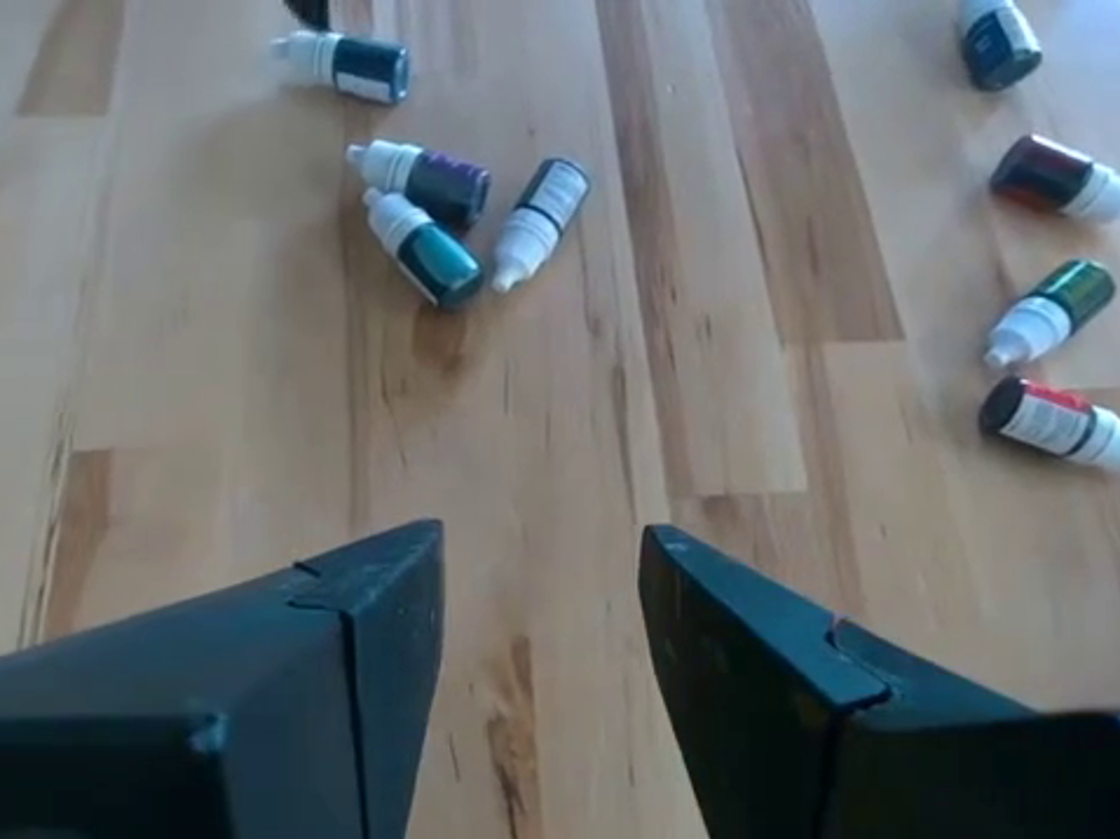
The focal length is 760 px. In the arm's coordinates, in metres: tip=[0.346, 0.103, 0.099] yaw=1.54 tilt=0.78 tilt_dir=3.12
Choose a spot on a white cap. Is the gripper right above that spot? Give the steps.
White cap: at (1032, 329)
Going straight down, the gripper lands at: (525, 650)
Gap right in the image ≈ 0.160 m
Gap up in the image ≈ 0.095 m
Image right, in the arm's axes = (cos(yaw), sin(yaw)) = (cos(1.54), sin(1.54)) = (0.031, 1.000)
Image up, in the arm's axes = (-sin(yaw), cos(yaw)) = (-1.000, 0.031)
Move = gap right × image right + gap up × image up = 0.160 × (0.031, 1.000) + 0.095 × (-1.000, 0.031) = (-0.090, 0.163) m
Target = tip + move = (0.346, 0.103) + (-0.090, 0.163) = (0.256, 0.266) m
Distance to move = √((-0.090)² + 0.163²) = 0.186 m
Lined up (within 0.02 m)? 0.186 ≥ 0.02, so no
